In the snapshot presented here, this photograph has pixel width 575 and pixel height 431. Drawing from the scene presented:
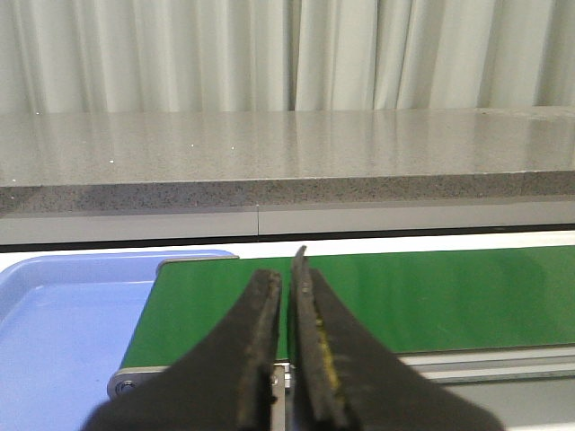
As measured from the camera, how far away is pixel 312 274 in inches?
4.37

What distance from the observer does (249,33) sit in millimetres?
1126

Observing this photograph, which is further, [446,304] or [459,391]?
[446,304]

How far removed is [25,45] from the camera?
107.5cm

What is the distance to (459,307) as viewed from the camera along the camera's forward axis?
0.357 metres

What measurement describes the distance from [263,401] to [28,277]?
1.705ft

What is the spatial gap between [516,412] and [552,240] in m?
0.374

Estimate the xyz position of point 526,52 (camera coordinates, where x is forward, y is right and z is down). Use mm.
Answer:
(1205, 647, -388)

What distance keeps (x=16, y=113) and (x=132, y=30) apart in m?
0.362

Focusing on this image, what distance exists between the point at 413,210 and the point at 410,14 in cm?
69.7

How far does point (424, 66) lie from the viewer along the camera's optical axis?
1187 millimetres

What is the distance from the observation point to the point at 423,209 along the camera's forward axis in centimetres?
63.8

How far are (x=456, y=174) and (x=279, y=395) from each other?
1.688 feet

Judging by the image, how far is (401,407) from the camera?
0.060 metres

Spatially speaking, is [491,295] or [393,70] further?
[393,70]

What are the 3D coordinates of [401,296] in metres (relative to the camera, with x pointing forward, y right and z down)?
(0.372, 0.095, 0.085)

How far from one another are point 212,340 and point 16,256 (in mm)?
630

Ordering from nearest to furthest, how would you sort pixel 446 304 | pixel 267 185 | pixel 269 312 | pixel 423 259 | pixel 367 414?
pixel 367 414
pixel 269 312
pixel 446 304
pixel 423 259
pixel 267 185

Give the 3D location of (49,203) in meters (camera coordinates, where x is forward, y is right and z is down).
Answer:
(0.588, -0.315, 0.010)

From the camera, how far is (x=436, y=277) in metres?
0.404

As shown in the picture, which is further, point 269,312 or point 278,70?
point 278,70

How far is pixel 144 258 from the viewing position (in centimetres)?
52.1

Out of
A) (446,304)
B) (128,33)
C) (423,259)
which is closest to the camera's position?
(446,304)
